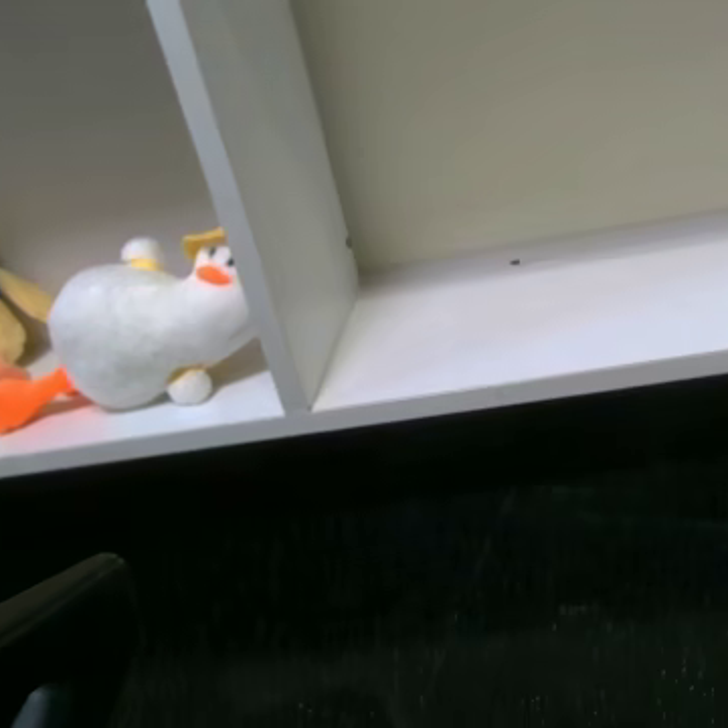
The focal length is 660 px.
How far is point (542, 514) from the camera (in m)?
0.359
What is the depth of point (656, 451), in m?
0.386
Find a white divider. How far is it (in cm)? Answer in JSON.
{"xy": [227, 39], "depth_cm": 28.1}
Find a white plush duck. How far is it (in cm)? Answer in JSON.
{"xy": [146, 324], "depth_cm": 32.8}
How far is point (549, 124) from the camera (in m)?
0.444
